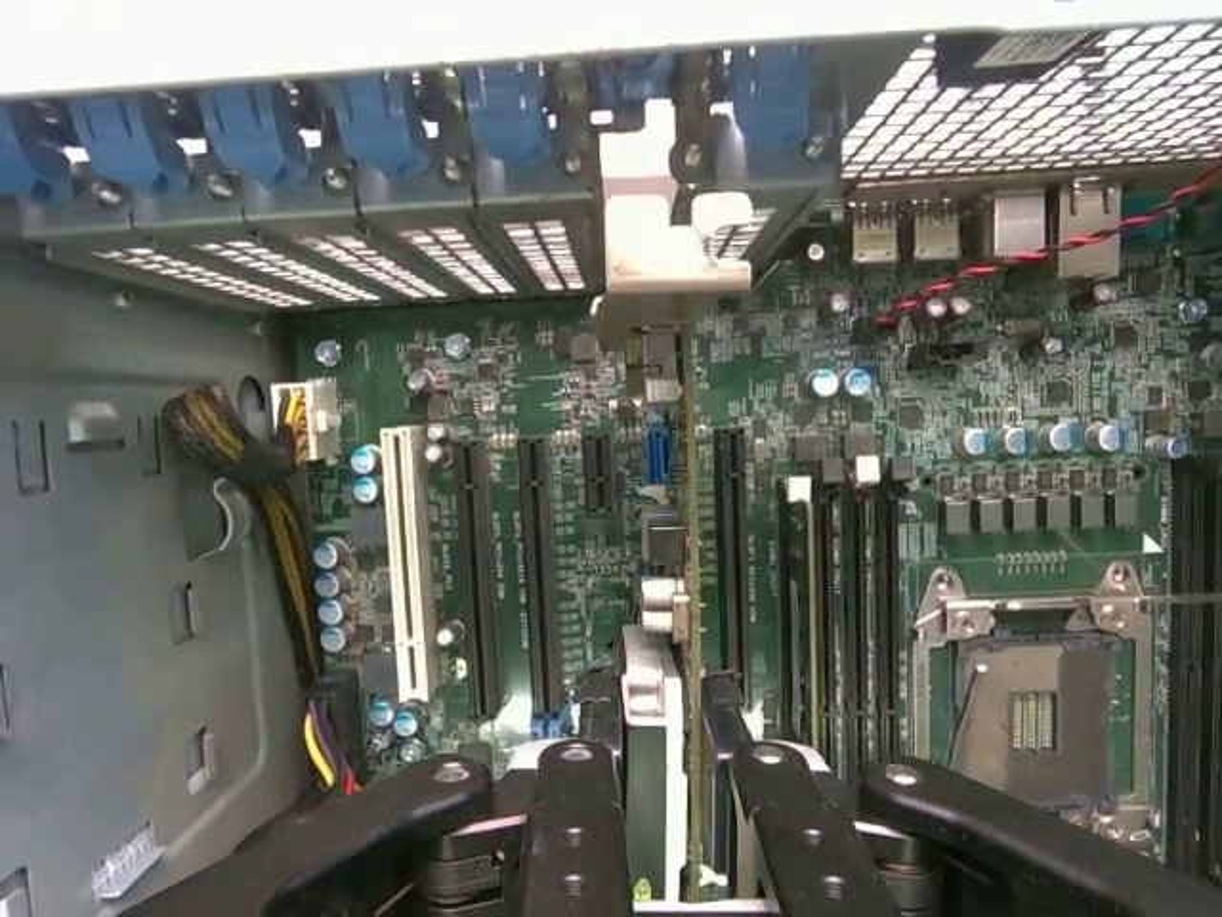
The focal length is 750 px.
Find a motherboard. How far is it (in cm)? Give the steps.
Location: (936, 507)
Edges: (316, 533), (1173, 533)
Size in pixels = 1173 - 316 = 857 px
True size ≈ 27.4 cm
Distance from the camera = focal length * true size / size in pixels = 750 * 27.4 / 857 = 24.0 cm
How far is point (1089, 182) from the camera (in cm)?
20.0
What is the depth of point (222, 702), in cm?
20.2
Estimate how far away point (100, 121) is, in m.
0.11
